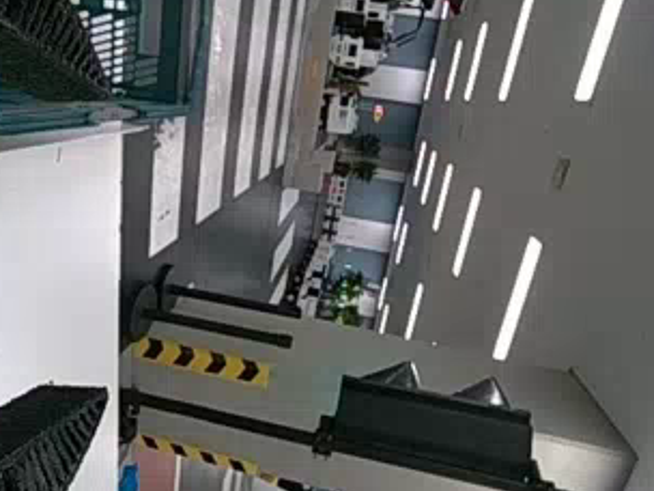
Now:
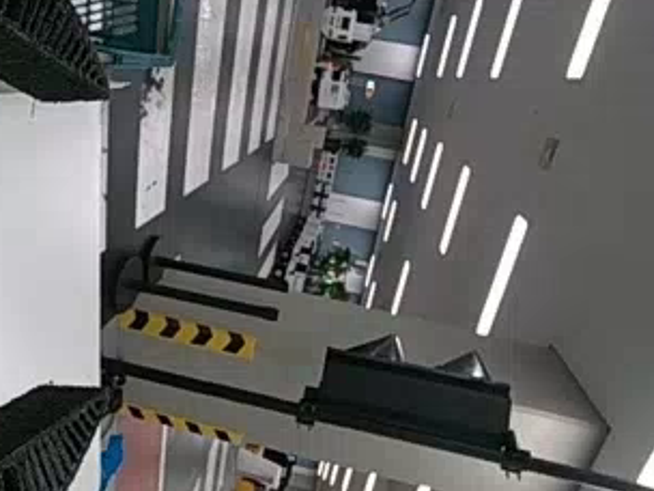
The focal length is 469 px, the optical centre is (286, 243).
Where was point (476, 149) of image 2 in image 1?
[487, 171]
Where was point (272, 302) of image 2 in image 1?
[285, 329]
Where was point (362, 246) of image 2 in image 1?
[374, 269]
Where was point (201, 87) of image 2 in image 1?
[212, 118]
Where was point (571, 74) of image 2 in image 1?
[579, 96]
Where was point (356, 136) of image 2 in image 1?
[365, 159]
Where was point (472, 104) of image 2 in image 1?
[480, 126]
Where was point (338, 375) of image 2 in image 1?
[354, 404]
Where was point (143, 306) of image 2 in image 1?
[156, 335]
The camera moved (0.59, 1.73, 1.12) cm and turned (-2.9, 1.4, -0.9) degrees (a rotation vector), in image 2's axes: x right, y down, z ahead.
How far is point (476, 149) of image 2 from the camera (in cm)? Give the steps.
In image 1: (487, 171)
Lens distortion: small
Corrected for the turn = (487, 171) rotated by (2.9, -1.4, 0.9) degrees = (477, 150)
Shift in x = 477 − 476 = 1 px, too small to triangulate
Depth by eye ≈ 602.0 cm
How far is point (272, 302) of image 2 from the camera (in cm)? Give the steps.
In image 1: (285, 329)
Lens distortion: small
Corrected for the turn = (285, 329) rotated by (2.9, -1.4, 0.9) degrees = (272, 305)
Shift in y = 305 − 302 = 3 px, too small to triangulate
Depth by eye ≈ 317.7 cm
